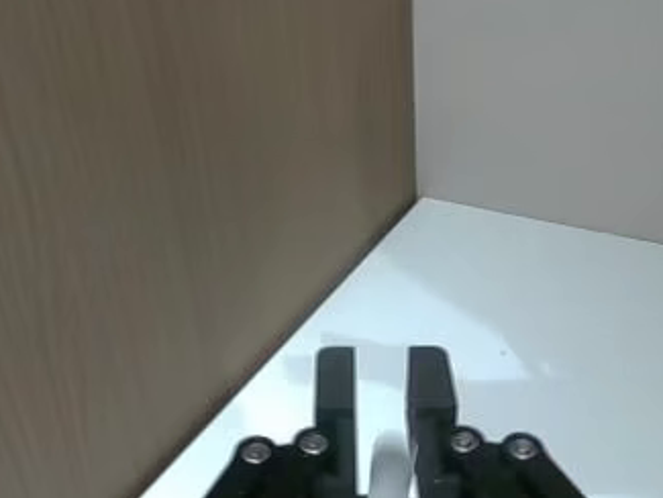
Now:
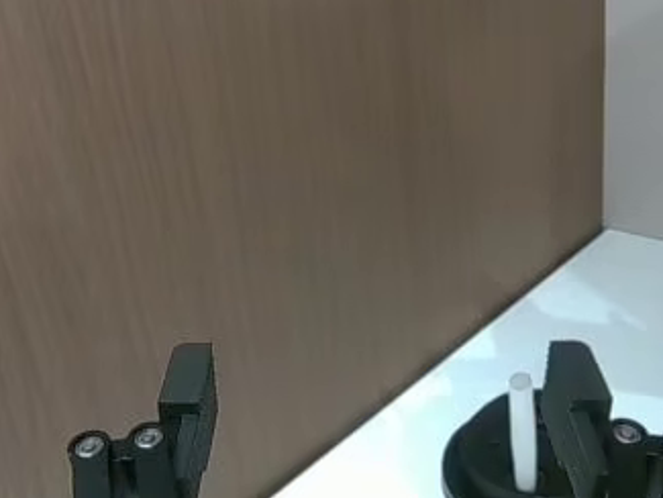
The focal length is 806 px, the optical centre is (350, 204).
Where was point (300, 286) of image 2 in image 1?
[25, 353]
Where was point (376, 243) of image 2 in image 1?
[137, 270]
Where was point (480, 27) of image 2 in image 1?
out of view
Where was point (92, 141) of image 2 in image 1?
out of view
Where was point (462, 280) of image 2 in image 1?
[259, 290]
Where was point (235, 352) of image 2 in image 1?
out of view
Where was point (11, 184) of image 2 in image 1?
out of view
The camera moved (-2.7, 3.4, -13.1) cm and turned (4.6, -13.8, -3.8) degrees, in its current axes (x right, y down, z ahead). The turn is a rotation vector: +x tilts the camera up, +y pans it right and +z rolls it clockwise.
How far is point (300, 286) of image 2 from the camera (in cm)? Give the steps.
Match in image 1: (25, 353)
Lens distortion: small
With the camera's turn undone = (25, 353) rotated by (-4.6, 13.8, 3.8) degrees = (220, 395)
Disparity in y = 395 − 286 = 109 px
Pixels from centre = 395 − 204 = 191 px
Depth = (focal length × move down − pixels from centre × move ahead) ÷ disparity = (806 × 3.4 − 191 × (-13.1)) ÷ 109 = (2740.4 − (-2502.1)) ÷ 109 = 5242.5 ÷ 109 = 48.1 cm
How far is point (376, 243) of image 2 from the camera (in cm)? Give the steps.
Match in image 1: (137, 270)
Lens distortion: small
With the camera's turn undone = (137, 270) rotated by (-4.6, 13.8, 3.8) degrees = (329, 325)
Disparity in y = 325 − 243 = 82 px
Pixels from centre = 325 − 204 = 121 px
Depth = (focal length × move down − pixels from centre × move ahead) ÷ disparity = (806 × 3.4 − 121 × (-13.1)) ÷ 82 = (2740.4 − (-1585.1)) ÷ 82 = 4325.5 ÷ 82 = 52.8 cm
